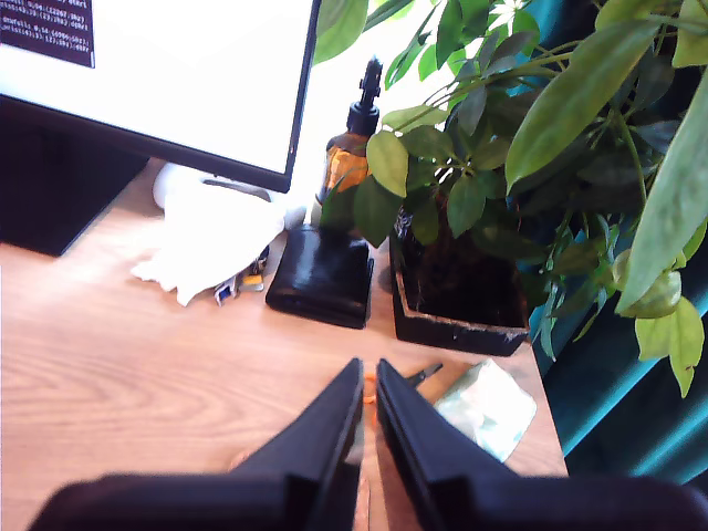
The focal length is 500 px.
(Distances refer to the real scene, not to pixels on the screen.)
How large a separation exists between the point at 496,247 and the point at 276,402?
0.219 m

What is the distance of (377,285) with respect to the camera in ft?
1.722

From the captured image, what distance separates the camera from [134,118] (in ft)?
1.298

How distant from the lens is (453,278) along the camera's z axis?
51.9cm

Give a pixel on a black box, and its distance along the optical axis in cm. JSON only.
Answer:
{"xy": [322, 278], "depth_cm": 47.7}

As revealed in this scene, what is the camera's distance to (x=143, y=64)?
14.62 inches

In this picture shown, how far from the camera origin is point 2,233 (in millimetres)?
455

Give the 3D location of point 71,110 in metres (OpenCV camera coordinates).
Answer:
(-0.228, -0.123, 0.398)

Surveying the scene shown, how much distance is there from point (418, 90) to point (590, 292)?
0.849 feet

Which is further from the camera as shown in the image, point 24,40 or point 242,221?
point 242,221

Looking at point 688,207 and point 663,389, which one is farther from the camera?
point 663,389

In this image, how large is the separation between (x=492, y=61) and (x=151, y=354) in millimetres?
346

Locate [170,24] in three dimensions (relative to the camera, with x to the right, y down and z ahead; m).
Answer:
(-0.132, -0.169, 0.354)

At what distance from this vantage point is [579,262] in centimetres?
37.7

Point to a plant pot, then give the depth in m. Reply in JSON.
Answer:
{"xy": [454, 300], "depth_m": 0.510}

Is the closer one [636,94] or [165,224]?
[636,94]

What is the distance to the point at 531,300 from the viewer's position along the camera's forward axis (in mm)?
501

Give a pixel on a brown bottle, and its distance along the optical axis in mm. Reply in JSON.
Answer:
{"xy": [349, 149], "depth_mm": 486}

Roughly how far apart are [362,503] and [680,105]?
36.3 cm

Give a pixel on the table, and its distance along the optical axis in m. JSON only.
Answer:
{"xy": [134, 366], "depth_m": 0.394}

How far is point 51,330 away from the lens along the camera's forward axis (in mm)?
401
